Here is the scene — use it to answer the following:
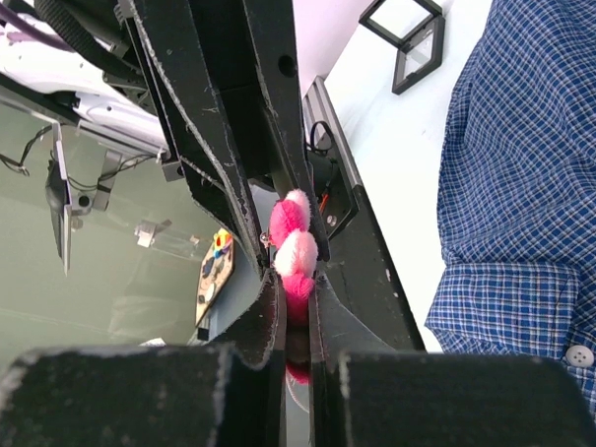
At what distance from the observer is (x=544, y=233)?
8.80 inches

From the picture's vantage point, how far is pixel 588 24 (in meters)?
0.266

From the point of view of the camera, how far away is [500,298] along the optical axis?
23.0cm

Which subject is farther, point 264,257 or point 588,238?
point 588,238

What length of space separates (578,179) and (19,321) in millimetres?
1588

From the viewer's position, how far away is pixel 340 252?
46.3cm

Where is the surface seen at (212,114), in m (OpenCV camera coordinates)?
(-0.035, -0.044, 0.157)

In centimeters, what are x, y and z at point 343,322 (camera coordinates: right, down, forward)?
(1.1, 2.3, 9.0)

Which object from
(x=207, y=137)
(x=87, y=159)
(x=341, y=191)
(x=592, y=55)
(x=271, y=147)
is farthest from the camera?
(x=87, y=159)

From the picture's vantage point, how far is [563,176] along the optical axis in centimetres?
24.1

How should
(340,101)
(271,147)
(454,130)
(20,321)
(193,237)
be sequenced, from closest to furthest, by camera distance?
(271,147) < (454,130) < (340,101) < (193,237) < (20,321)

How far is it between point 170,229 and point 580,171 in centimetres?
97.2

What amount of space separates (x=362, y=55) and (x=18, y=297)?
131.1 cm

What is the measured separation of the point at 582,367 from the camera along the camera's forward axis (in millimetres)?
192

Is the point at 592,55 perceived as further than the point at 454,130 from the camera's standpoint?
No

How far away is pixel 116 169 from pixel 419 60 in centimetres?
68.3

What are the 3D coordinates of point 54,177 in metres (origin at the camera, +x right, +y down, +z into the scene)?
(-0.455, -0.086, 0.722)

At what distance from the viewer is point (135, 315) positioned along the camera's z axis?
137.2 cm

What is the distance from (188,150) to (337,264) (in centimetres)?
29.7

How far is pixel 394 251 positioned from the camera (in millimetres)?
378

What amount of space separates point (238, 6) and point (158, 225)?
94.2cm

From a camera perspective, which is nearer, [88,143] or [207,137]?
[207,137]

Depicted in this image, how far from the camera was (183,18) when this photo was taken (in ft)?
0.502
